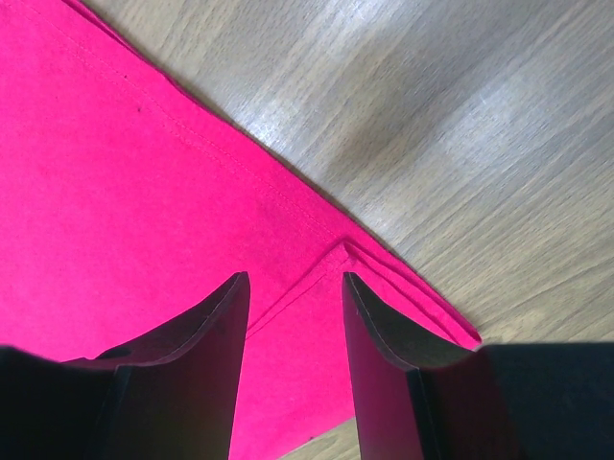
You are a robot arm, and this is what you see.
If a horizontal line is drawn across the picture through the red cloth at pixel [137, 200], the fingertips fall below it.
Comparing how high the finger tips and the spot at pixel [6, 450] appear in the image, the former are higher.
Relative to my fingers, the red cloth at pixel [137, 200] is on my left.
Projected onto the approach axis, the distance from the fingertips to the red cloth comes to 80 mm.
